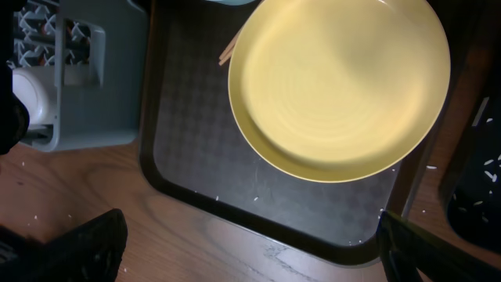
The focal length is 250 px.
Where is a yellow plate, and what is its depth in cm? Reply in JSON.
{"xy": [340, 66], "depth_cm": 23.6}
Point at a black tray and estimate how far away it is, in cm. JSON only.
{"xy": [202, 165], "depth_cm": 30.3}
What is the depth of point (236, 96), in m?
0.259
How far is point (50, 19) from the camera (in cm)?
33.8
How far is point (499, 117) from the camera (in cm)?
20.2
